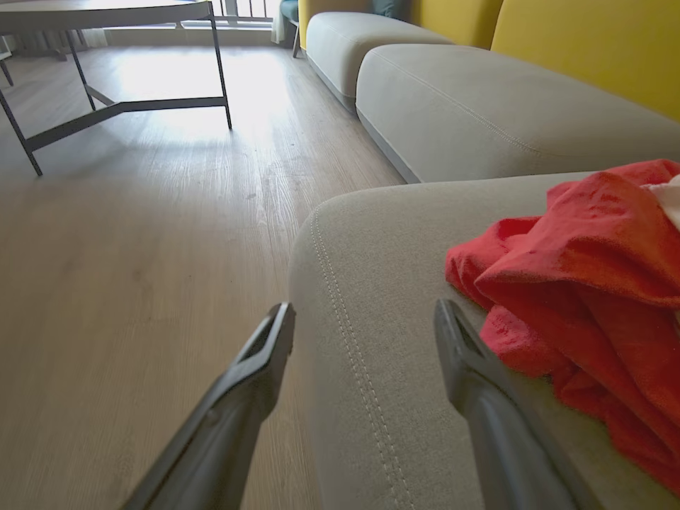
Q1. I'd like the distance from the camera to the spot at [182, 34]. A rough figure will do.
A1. The spot at [182, 34] sits about 2.81 m away.

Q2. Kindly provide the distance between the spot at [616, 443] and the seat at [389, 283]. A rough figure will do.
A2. Best guess: 0.18 m.

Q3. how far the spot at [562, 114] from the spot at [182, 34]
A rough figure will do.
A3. 3.10 m

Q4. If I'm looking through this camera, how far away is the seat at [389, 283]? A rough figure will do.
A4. That's 0.30 m.

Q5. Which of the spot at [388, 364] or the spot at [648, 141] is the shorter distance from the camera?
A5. Looks like the spot at [388, 364].

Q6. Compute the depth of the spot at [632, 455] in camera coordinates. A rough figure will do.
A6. It's roughly 0.17 m from the lens.

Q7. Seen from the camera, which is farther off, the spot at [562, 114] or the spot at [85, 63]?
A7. The spot at [85, 63], I'd say.

